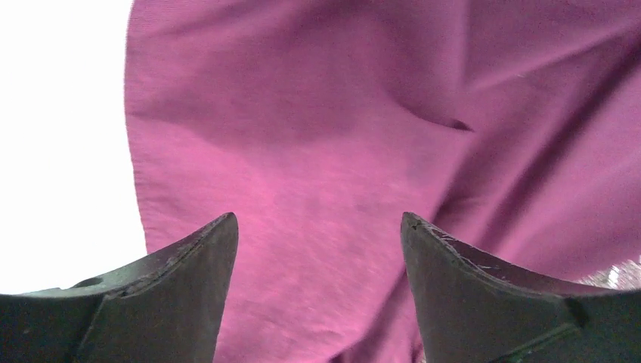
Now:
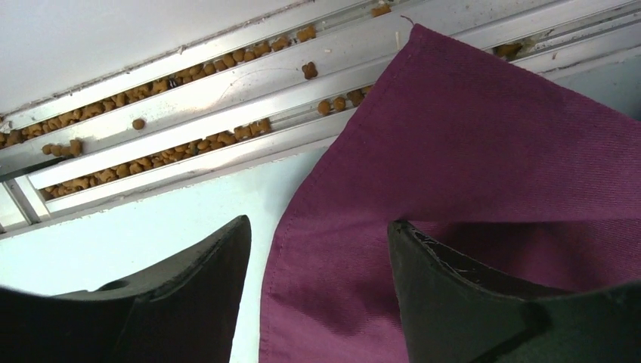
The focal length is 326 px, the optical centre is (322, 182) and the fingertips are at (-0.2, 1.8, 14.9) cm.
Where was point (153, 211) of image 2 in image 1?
out of view
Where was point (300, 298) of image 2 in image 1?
[167, 115]
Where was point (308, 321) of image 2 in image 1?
[181, 139]
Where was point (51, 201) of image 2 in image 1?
out of view
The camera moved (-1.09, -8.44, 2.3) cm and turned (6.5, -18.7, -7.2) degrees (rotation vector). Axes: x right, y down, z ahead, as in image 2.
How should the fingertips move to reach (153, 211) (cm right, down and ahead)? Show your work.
Same point in image 1: out of view, so can't triangulate
Depth by eye ≈ 17.2 cm
Right of the camera = (x − centre x) × depth ÷ focal length = (153 − 322) × 17.2 ÷ 326 = -8.9 cm
Down from the camera = (y − centre y) × depth ÷ focal length = (211 − 182) × 17.2 ÷ 326 = 1.5 cm
Offset = (right, down, depth) − fingertips = (-8.9, 1.5, 17.2) − (-0.2, 1.8, 14.9) = (-8.7, -0.3, 2.3) cm
Between the fingers? no
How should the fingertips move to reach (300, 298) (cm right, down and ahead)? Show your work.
Same point in image 1: (167, 115)
Lens distortion: small
Corrected for the turn = (167, 115) rotated by (-6.5, 18.7, 7.2) degrees = (291, 147)
Parallax in y = 147 − 298 = -151 px
Pixels from centre = 147 − 182 = -35 px
Depth = (focal length × move down − pixels from centre × move ahead) ÷ parallax = (326 × (-8.44) − (-35) × 2.3) ÷ (-151) = (-2751.44 − (-80.5)) ÷ (-151) = -2670.94 ÷ (-151) = 17.7 cm
Right of the camera = (x − centre x) × depth ÷ focal length = (300 − 322) × 17.7 ÷ 326 = -1.2 cm
Down from the camera = (y − centre y) × depth ÷ focal length = (298 − 182) × 17.7 ÷ 326 = 6.3 cm
Offset = (right, down, depth) − fingertips = (-1.2, 6.3, 17.7) − (-0.2, 1.8, 14.9) = (-1.0, 4.5, 2.8) cm
Between the fingers? no
